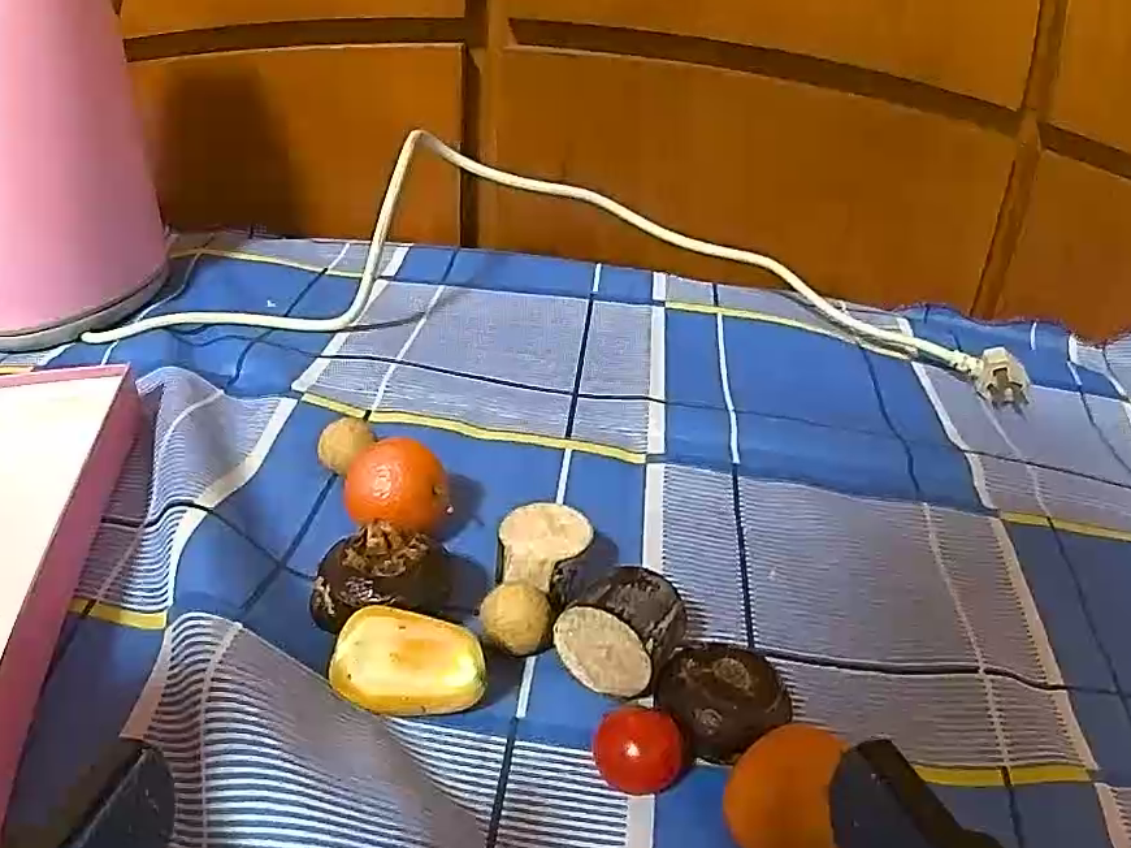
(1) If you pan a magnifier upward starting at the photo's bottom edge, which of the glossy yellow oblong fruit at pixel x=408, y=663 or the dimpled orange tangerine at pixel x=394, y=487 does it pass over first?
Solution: The glossy yellow oblong fruit.
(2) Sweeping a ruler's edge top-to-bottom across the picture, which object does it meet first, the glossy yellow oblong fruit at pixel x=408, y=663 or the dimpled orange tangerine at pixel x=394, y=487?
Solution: The dimpled orange tangerine.
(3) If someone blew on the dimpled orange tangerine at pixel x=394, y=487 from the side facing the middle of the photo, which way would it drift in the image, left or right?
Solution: Left.
